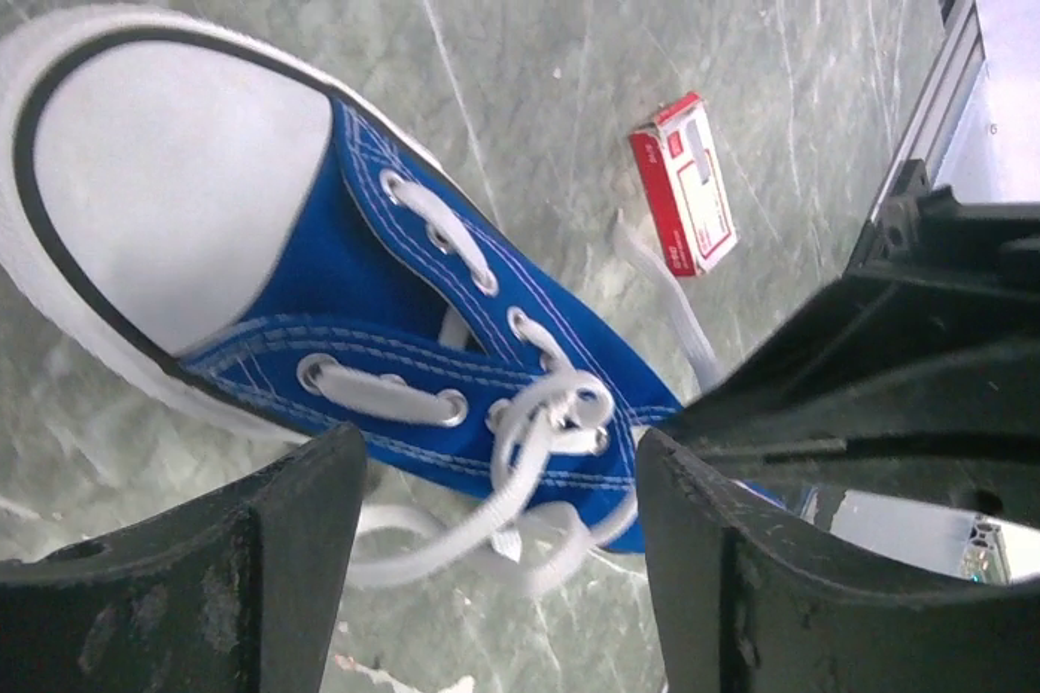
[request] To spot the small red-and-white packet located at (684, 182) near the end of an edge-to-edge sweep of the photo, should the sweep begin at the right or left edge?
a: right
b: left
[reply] b: left
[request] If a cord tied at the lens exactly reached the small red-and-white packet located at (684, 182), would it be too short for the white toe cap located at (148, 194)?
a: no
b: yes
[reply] a: no
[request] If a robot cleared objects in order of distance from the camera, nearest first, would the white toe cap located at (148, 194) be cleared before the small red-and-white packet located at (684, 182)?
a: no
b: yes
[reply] b: yes
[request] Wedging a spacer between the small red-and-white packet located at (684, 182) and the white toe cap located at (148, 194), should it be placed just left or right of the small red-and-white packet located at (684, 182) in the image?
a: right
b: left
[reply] b: left
